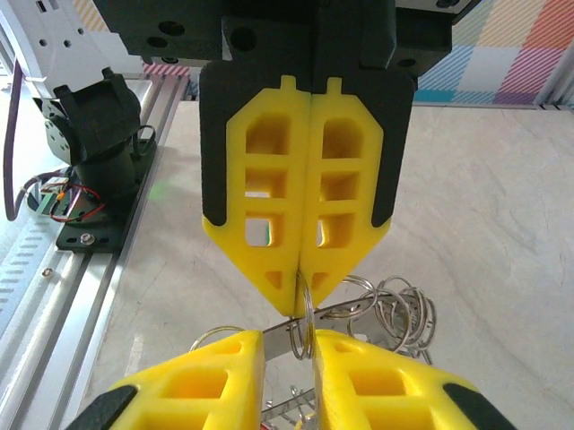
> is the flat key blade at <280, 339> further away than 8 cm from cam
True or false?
true
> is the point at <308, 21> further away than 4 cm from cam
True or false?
true
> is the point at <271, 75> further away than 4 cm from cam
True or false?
true
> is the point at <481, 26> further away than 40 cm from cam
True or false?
true
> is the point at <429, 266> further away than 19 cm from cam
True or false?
true
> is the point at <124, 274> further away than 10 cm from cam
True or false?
true
